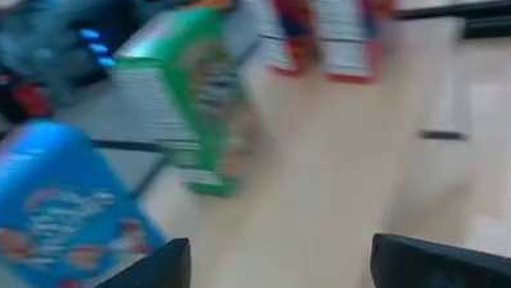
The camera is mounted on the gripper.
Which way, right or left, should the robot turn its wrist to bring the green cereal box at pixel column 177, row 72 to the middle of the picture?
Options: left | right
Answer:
left
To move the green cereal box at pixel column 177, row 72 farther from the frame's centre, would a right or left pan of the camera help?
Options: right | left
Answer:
right
